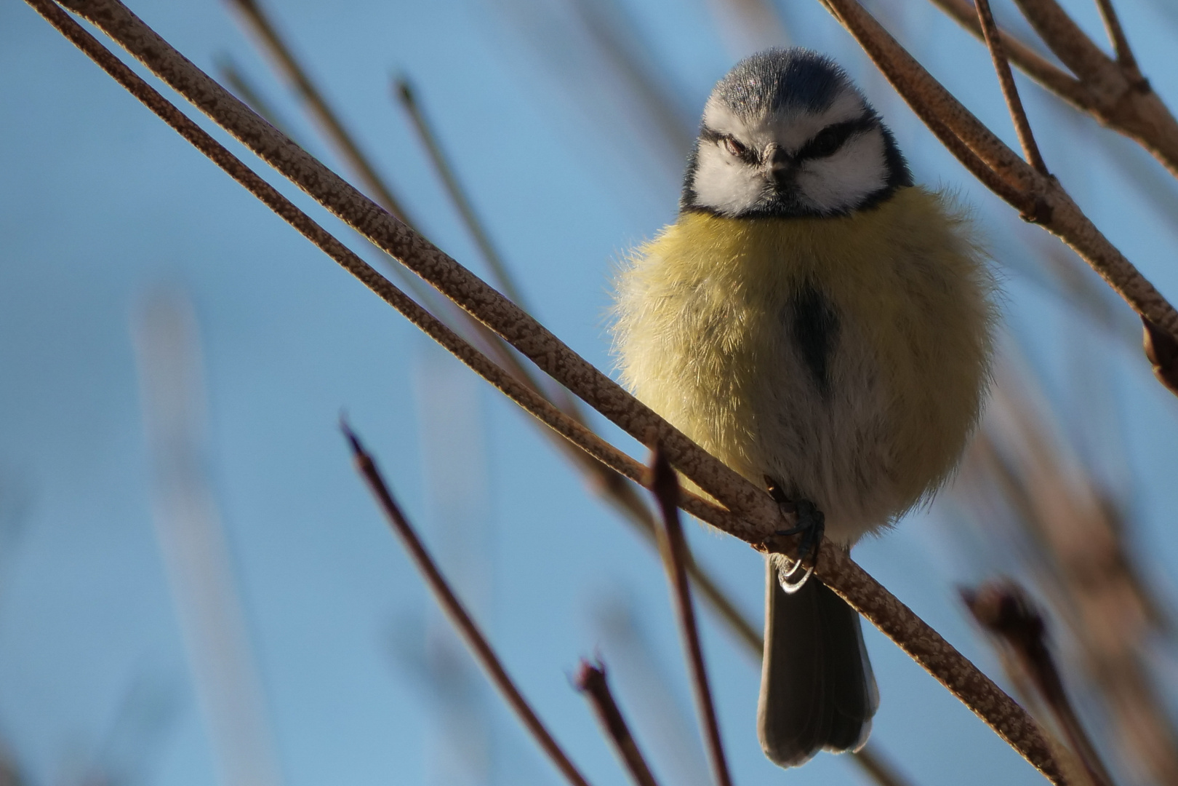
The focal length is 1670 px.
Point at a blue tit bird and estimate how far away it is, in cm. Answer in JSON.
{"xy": [813, 349], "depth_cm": 25.1}
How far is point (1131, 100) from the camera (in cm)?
18.3
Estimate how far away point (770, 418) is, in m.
0.256
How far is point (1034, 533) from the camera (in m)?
0.220
